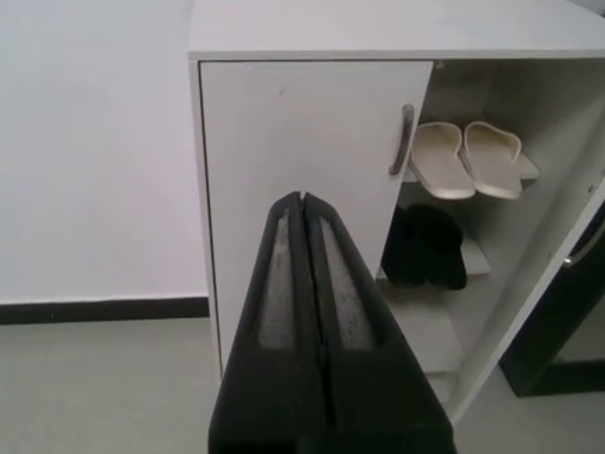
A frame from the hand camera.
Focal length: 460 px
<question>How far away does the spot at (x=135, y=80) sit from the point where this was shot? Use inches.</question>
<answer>about 25.3 inches</answer>
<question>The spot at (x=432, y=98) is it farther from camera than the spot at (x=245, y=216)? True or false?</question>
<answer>true</answer>
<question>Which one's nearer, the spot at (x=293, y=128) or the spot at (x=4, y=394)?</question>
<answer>the spot at (x=293, y=128)</answer>
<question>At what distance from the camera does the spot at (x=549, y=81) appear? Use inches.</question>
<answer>about 24.1 inches</answer>
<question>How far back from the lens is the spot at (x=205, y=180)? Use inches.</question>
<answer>about 18.3 inches</answer>
